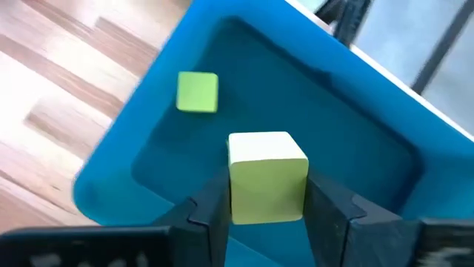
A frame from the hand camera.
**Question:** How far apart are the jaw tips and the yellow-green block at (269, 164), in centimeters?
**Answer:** 2.1 cm

